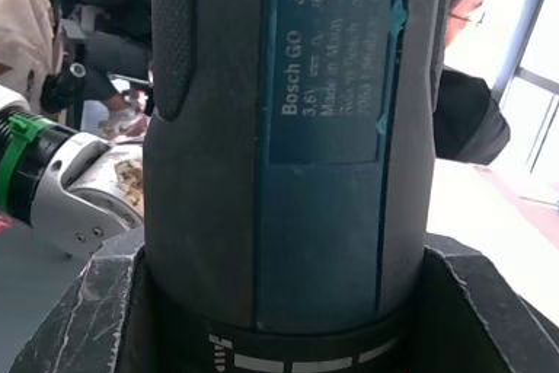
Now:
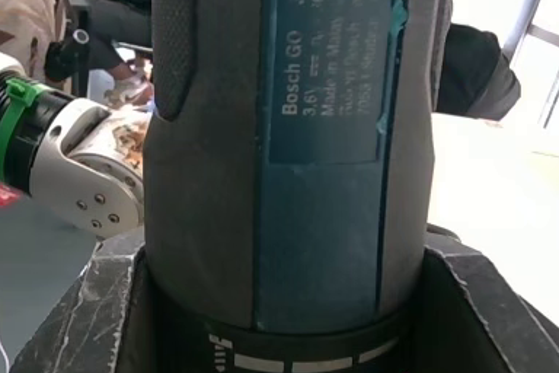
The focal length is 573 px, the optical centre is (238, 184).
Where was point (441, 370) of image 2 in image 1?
on the gripper
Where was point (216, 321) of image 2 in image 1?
on the gripper
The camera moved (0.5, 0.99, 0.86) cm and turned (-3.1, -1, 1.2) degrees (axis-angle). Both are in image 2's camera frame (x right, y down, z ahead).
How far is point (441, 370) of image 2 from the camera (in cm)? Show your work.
Match in image 1: it moves with the camera, so can't triangulate
Estimated depth ≈ 7.3 cm
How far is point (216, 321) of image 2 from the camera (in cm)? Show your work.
Match in image 1: it moves with the camera, so can't triangulate
Estimated depth ≈ 7.1 cm
